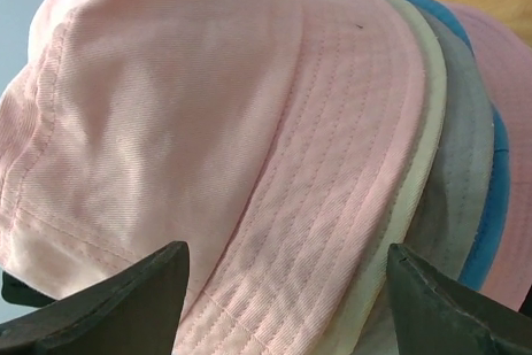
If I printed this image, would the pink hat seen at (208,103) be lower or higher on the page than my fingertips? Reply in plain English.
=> In the image, the pink hat seen at (208,103) appears higher than the fingertips.
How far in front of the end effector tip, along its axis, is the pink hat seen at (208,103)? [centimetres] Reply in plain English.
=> Still 4.5 centimeters.
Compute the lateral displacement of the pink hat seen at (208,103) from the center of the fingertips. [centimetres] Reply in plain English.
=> I'd say 2.8 centimeters left.
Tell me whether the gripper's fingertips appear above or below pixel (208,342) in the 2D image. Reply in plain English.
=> In the 2D image, the gripper's fingertips are above pixel (208,342).
